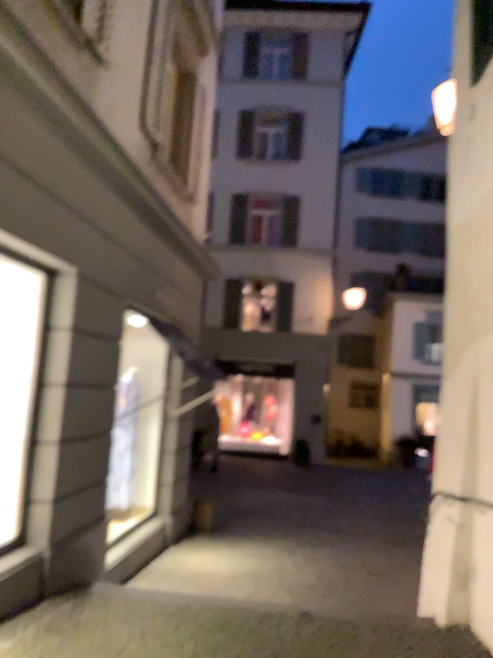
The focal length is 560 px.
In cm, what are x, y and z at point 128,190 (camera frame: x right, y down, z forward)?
(-100, -112, 475)

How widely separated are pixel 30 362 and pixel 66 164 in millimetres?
1442

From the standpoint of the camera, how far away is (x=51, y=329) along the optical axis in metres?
4.04

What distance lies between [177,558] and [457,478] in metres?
2.42

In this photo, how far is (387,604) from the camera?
404 cm

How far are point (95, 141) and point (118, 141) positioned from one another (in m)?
0.70

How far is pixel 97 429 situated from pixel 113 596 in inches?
47.6

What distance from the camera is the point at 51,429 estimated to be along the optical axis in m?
3.95

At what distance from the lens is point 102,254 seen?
14.4 ft

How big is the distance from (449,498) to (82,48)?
421 cm

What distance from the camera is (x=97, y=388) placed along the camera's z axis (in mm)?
4375

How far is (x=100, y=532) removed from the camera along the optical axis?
4.37 metres

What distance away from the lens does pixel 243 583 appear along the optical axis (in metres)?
4.19

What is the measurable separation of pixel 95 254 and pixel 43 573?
228 cm

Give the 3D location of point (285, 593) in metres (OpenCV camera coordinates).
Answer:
(0.29, 1.98, 4.05)

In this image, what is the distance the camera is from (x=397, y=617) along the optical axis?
3.83 metres

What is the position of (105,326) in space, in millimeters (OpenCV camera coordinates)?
(-1137, 37, 4516)

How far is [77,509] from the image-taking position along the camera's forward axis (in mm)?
4160
